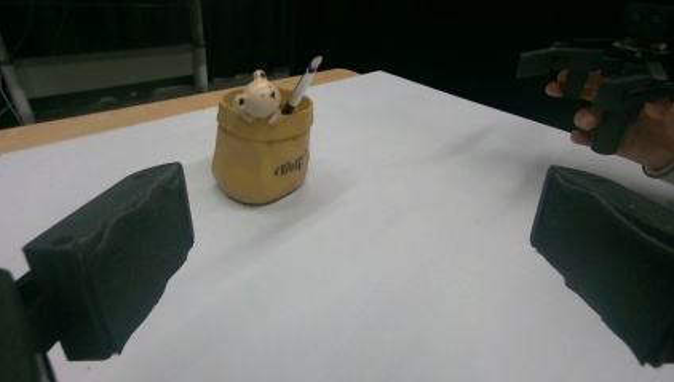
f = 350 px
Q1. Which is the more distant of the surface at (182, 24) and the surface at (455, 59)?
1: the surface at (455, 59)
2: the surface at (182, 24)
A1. 2

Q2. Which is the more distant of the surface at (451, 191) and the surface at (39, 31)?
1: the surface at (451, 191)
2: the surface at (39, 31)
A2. 2

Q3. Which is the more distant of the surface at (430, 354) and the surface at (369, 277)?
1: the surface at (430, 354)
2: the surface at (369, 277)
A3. 2

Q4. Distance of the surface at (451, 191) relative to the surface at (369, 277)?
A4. 6 inches

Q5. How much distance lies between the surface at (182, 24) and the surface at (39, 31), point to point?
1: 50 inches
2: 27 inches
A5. 2

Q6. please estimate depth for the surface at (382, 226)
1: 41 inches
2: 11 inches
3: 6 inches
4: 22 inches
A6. 2

